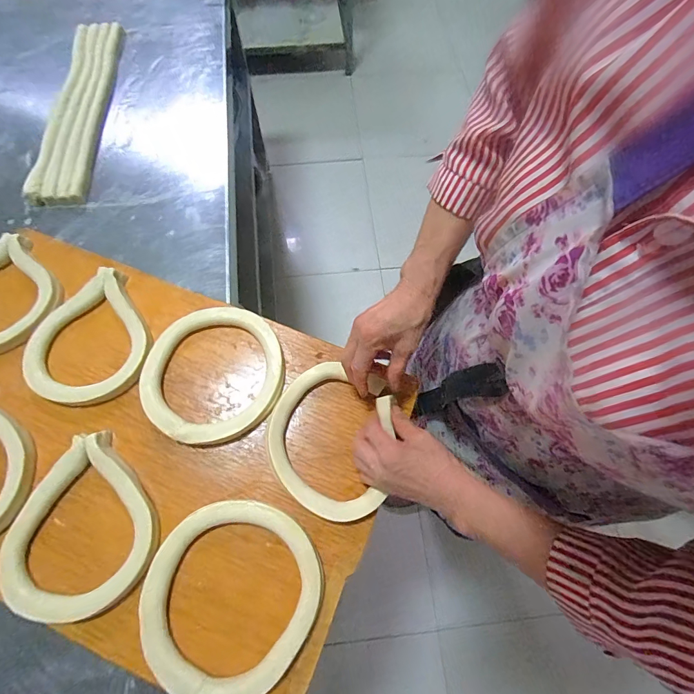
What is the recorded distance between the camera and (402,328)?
1.288 ft

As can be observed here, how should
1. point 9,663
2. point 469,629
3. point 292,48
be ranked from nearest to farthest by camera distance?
point 9,663
point 469,629
point 292,48

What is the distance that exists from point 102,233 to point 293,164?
4.487 ft

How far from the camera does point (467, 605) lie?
1.119 meters

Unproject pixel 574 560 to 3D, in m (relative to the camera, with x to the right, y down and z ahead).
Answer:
(0.172, 0.161, 0.278)

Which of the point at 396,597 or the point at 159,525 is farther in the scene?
the point at 396,597

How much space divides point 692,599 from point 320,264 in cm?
148.4

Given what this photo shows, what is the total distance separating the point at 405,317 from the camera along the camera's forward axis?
0.394 m

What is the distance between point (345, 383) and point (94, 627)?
0.372 m

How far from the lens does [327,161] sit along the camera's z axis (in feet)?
5.780

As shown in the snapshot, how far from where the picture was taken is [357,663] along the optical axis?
3.341 feet

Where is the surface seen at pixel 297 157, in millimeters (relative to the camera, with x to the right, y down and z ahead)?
(-240, -911, 1765)

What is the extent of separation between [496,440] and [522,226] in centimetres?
23.4

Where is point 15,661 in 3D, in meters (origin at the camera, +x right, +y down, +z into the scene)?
(-0.338, 0.320, 0.375)

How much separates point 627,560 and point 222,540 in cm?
37.1

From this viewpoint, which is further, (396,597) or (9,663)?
(396,597)

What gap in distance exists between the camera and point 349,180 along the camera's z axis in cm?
174.3

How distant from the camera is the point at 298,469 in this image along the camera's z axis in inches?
17.40

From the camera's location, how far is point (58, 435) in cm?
44.2

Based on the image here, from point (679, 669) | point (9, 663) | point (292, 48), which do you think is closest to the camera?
point (679, 669)

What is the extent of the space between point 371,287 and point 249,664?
1.329 metres

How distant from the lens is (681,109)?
0.488 ft

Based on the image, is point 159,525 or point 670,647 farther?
point 159,525
